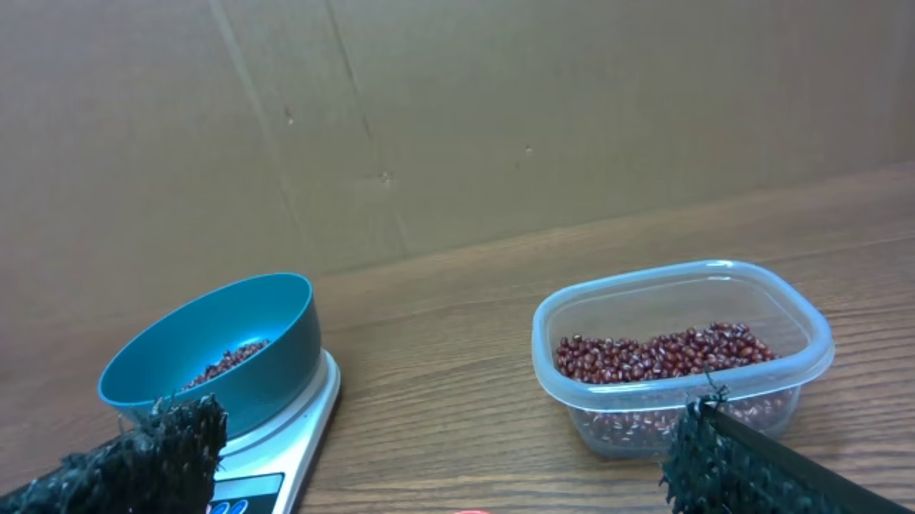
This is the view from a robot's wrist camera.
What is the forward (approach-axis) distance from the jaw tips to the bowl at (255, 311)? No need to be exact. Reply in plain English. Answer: For the fingertips to be even with the bowl at (255, 311), the arm must advance 31 cm.
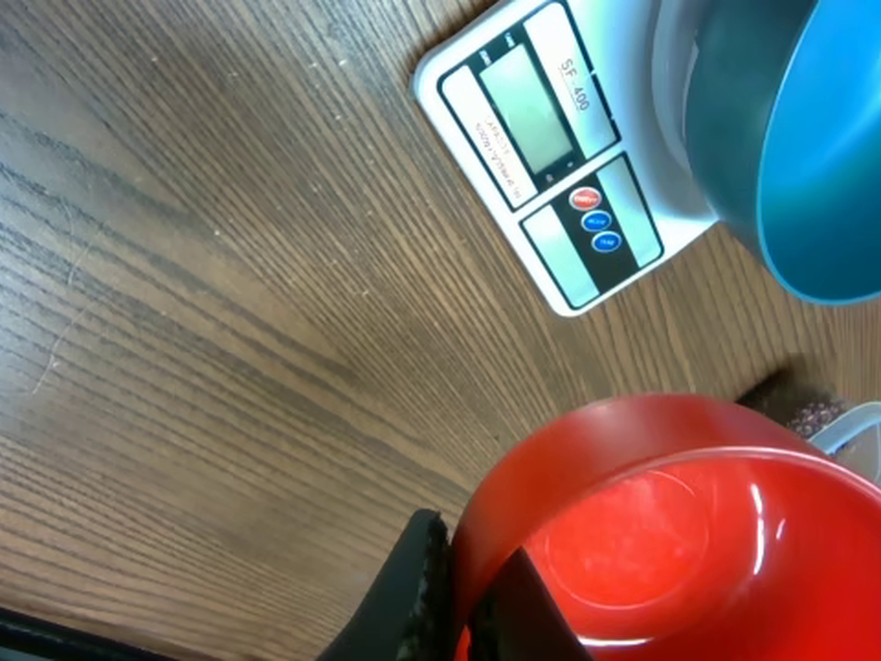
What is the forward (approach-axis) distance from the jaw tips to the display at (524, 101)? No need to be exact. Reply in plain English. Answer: For the fingertips to be even with the display at (524, 101), the arm must advance 18 cm.
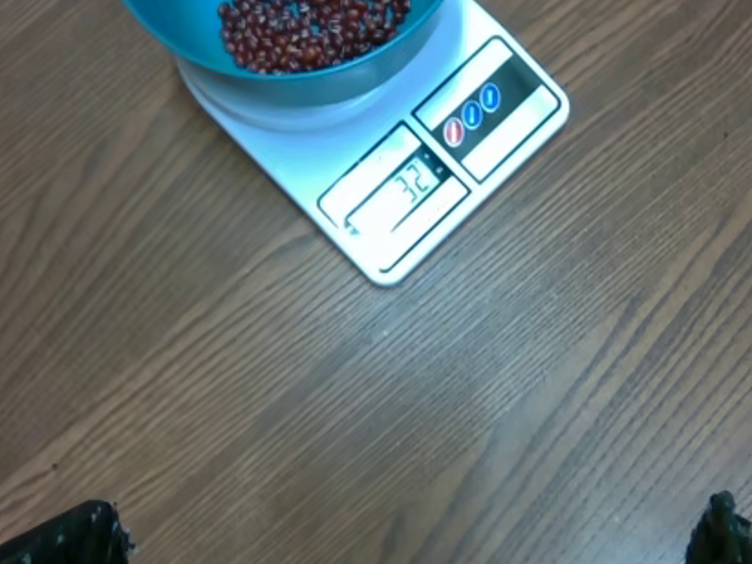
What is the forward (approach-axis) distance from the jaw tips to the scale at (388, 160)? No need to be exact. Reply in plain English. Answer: For the fingertips to be even with the scale at (388, 160), the arm must advance 26 cm.
